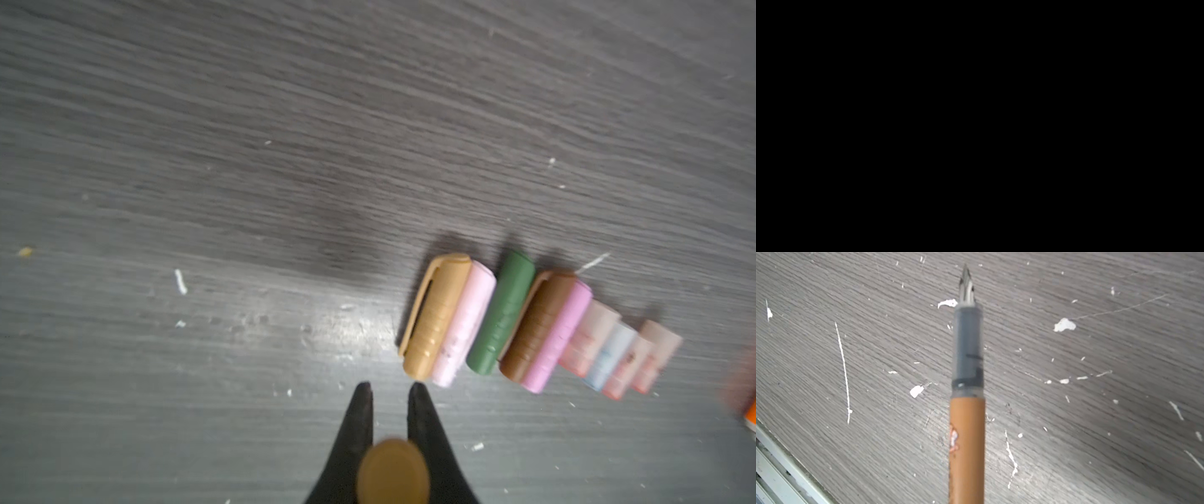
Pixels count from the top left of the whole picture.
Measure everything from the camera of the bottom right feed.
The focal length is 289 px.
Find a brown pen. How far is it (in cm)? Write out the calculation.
Pixel: (966, 441)
Edges: (949, 451), (985, 451)
Apparent span = 985 - 949 = 36 px
Real span ≈ 1.1 cm
Depth = focal length × real span / apparent span = 289 × 1.1 / 36 = 8.8 cm
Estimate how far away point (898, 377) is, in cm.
21.1
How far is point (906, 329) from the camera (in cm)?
20.6
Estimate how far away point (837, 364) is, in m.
0.240
